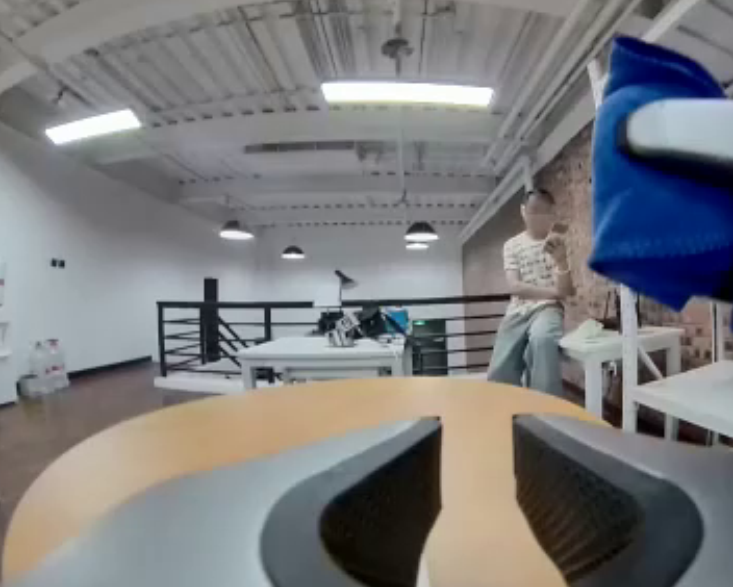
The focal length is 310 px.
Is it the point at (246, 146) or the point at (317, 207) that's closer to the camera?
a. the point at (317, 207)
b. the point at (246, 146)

b

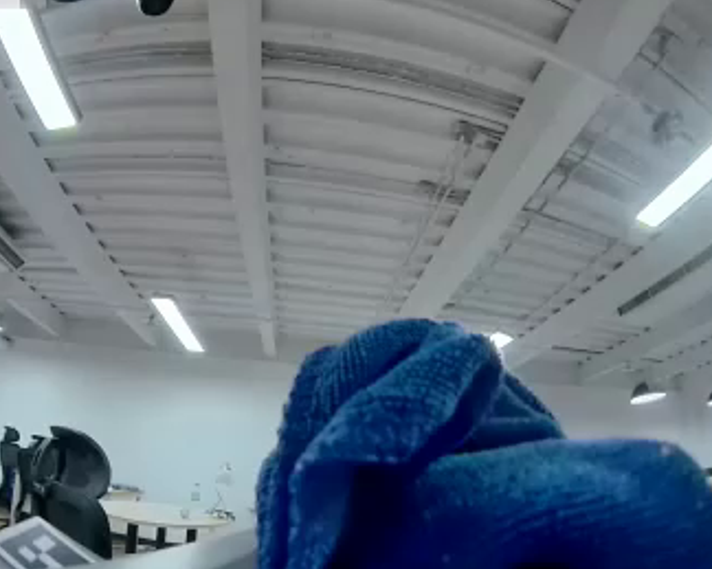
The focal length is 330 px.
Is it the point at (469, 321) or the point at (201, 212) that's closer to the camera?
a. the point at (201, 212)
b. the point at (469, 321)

a

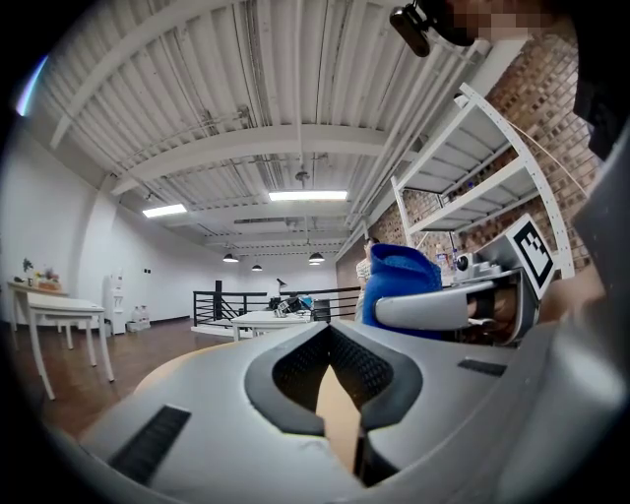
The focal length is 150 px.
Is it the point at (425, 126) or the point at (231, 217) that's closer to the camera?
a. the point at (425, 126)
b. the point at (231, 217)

a

